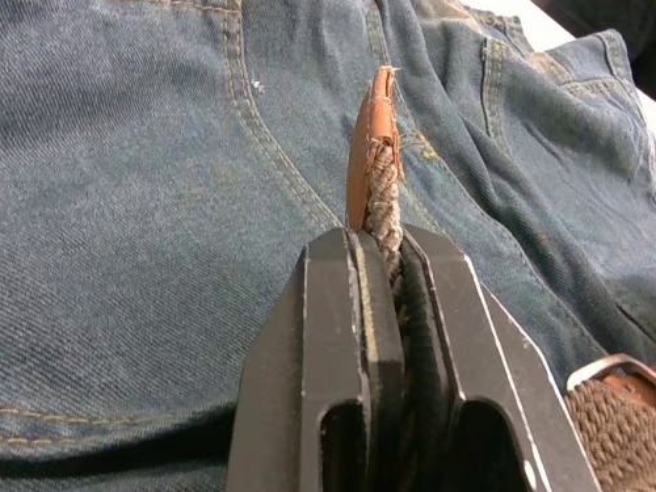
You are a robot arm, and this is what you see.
(1) Which is closest to the camera between the point at <479, 126> and the point at <193, 214>?
Solution: point at <193, 214>
(2) Less than 0.2 meters from the camera: is that where the point at <597, 150> is? Reply YES or NO.
Solution: NO
(3) What is the distance between the camera and the point at <340, 41> (m)?
Solution: 0.272
(4) What's the front-to-back distance from the point at <352, 385> to the point at <106, 100>, relative to the camera (m)?
Solution: 0.119
(5) What's the 3D distance the point at <362, 343> to the point at <352, 385> (m)?
Solution: 0.007
